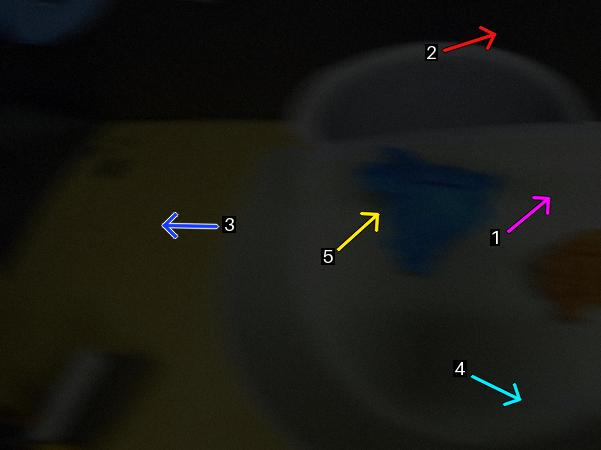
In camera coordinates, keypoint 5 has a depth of 19.0 cm.
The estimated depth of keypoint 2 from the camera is 42.9 cm.
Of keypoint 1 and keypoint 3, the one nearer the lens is keypoint 1.
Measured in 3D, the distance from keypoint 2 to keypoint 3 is 53.0 cm.
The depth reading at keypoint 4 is 12.7 cm.
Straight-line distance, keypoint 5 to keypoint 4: 10.4 cm.
